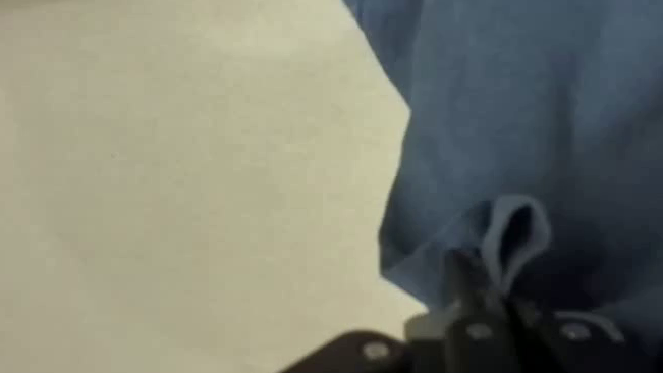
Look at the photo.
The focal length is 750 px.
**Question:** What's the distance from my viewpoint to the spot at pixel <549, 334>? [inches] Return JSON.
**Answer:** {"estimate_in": 5.0}

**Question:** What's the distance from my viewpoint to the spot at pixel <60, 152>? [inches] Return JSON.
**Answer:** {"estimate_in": 17.4}

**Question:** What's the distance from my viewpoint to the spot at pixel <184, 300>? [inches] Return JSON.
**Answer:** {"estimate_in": 17.0}

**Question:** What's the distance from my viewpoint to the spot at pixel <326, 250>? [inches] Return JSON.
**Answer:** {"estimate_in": 14.3}

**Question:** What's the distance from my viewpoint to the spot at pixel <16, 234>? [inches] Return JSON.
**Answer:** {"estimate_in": 19.4}

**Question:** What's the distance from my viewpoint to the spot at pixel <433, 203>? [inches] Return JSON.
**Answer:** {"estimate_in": 6.6}

